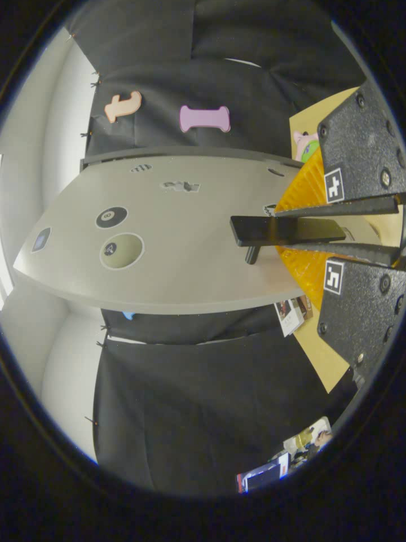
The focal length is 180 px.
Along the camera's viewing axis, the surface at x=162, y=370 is 103 centimetres out.
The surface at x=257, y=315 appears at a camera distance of 119 centimetres.
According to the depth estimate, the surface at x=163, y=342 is 119 centimetres from the camera.
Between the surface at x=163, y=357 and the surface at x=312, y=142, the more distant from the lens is the surface at x=163, y=357.
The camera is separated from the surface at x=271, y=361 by 104 centimetres.
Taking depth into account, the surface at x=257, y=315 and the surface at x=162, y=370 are 81 centimetres apart.
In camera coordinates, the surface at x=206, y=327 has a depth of 117 centimetres.
